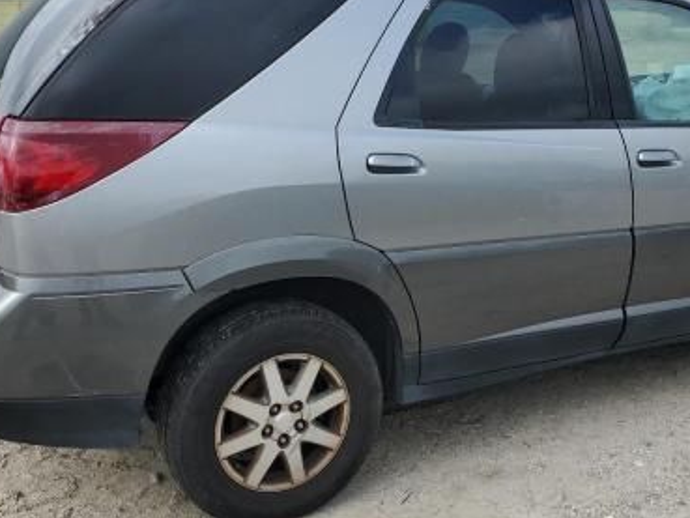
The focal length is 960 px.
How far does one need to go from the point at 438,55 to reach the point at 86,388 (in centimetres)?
150

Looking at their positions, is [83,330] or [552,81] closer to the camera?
[83,330]

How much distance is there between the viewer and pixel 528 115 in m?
3.26

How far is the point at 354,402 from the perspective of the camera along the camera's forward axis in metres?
3.08

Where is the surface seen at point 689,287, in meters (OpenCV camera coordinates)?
(1.34, 0.11, 3.65)

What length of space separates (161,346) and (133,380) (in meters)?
0.13

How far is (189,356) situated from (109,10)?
1.03 m

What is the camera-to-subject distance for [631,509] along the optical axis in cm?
314

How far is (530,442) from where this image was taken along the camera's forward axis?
3.60 m

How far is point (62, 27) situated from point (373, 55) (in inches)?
36.4

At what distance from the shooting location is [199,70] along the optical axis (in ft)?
9.14

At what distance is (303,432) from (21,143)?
119 centimetres

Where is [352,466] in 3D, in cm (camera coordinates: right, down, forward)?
(3, 67, 315)

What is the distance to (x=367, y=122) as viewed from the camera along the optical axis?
2.94 meters

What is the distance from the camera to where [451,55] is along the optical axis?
316cm

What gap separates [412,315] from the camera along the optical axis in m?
3.11

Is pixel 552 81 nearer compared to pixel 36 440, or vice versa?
pixel 36 440

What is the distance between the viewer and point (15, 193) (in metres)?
2.64

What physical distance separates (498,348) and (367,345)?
19.3 inches

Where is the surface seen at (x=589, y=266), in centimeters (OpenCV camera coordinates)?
(88, 3, 338)
